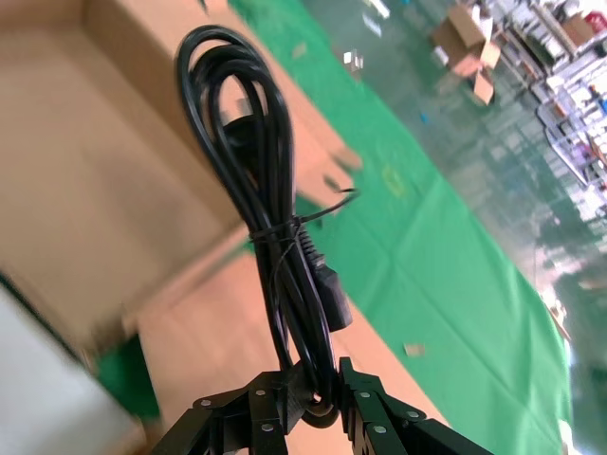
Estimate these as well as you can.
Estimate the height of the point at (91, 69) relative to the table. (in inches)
0.0
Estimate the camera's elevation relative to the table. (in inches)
9.9
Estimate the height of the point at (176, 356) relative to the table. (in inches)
1.7
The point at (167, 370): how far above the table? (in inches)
1.8
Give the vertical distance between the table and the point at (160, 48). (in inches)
1.8
